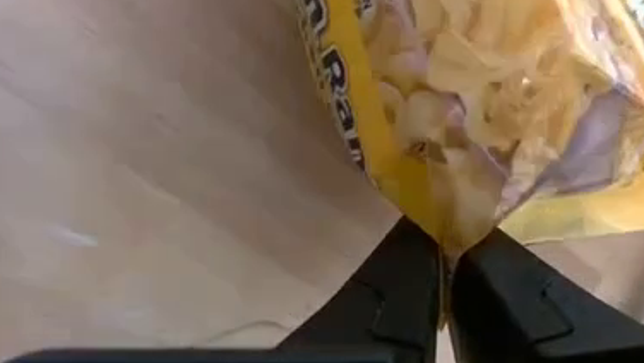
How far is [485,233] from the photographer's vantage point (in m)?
0.087

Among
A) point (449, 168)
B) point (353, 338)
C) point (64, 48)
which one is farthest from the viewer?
point (64, 48)

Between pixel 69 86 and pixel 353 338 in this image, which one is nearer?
pixel 353 338

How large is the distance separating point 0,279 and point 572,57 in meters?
0.103

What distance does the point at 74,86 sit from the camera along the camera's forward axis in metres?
0.107

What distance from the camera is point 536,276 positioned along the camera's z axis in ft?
0.244

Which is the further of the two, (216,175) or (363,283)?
(216,175)

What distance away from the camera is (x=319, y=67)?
0.099 metres

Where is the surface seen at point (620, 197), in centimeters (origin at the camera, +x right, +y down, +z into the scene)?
(6.2, 0.4, 10.9)

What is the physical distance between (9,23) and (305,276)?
2.85 inches

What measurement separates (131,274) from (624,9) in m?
0.101

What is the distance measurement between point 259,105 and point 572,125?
0.202 feet

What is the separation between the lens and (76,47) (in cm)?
10.6

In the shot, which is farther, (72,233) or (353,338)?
(72,233)

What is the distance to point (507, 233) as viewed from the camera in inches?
3.90

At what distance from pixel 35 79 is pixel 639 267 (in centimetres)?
15.4

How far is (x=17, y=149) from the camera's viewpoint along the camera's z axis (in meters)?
0.105

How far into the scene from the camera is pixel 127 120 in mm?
109

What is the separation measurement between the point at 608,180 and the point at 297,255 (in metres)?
0.064

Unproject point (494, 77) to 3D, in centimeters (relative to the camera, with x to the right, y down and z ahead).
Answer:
(2.6, -1.6, 8.2)

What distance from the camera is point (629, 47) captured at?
0.085 metres

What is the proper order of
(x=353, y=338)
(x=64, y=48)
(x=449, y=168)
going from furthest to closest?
1. (x=64, y=48)
2. (x=449, y=168)
3. (x=353, y=338)

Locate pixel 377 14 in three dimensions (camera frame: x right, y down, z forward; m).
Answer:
(0.009, -0.027, 0.088)
